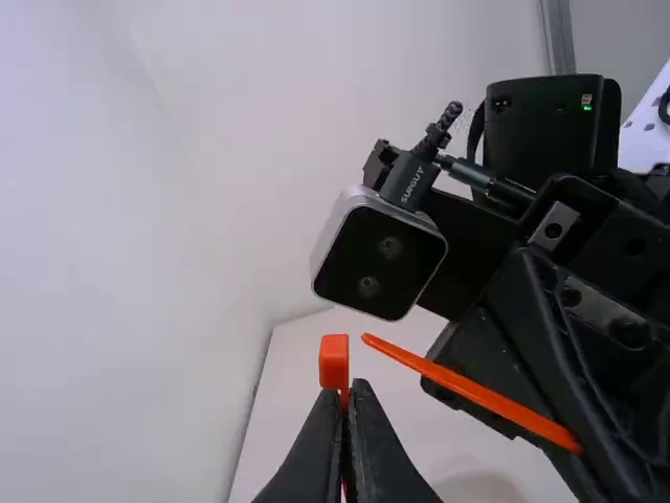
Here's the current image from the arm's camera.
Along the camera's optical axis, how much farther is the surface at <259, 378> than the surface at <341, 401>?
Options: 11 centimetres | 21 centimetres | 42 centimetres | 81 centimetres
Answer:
81 centimetres
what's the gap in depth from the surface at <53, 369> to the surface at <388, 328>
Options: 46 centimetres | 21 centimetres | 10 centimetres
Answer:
46 centimetres
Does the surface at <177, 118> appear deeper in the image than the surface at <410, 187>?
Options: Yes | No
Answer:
Yes
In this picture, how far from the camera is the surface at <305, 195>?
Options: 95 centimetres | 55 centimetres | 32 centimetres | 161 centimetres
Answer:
95 centimetres
